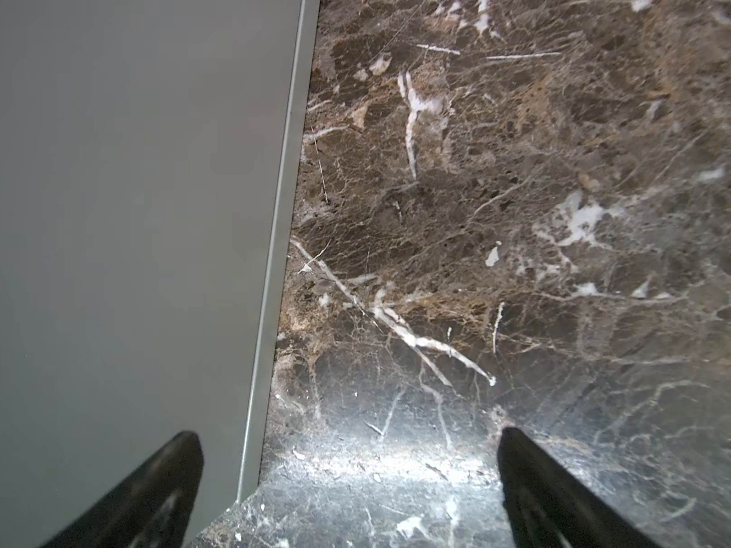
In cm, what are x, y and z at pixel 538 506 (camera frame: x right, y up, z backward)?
(4.2, -5.3, -7.8)

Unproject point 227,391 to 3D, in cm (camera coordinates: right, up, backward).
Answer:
(-8.8, -7.0, -19.1)

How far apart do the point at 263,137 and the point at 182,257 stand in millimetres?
94

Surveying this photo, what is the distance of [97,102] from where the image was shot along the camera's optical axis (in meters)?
0.11

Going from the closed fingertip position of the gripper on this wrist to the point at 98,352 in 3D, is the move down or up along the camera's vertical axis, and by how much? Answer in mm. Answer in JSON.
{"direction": "up", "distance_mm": 20}

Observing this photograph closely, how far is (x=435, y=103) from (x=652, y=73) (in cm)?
11.0

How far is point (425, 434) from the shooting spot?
0.631 feet

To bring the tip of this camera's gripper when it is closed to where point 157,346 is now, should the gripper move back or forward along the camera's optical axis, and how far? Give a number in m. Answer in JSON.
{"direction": "forward", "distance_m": 0.048}

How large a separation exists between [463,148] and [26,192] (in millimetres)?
205

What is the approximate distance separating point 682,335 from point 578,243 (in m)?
0.06

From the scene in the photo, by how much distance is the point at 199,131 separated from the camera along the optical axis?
0.500 feet

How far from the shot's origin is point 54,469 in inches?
4.23

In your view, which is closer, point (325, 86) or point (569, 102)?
point (569, 102)

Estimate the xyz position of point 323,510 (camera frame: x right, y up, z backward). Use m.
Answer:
(-0.029, -0.151, -0.210)

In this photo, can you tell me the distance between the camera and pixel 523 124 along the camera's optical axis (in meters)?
0.19

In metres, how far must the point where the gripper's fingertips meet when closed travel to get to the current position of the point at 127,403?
0.11

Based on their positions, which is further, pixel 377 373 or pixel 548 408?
pixel 377 373

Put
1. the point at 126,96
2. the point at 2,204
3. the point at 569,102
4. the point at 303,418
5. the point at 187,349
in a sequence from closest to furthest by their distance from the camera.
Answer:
the point at 2,204 < the point at 126,96 < the point at 187,349 < the point at 569,102 < the point at 303,418

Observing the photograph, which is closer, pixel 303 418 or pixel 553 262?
pixel 553 262

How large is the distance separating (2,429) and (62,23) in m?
0.13

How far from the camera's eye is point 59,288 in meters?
0.10

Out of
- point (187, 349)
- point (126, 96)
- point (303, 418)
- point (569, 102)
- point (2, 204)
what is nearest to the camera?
point (2, 204)

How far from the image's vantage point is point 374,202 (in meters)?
0.21

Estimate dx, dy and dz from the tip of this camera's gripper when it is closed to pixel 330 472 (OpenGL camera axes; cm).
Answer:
(-1.8, -7.7, -11.5)

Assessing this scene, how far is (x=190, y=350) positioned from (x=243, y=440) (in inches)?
3.33

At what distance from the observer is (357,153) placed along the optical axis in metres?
0.22

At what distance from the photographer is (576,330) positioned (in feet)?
0.56
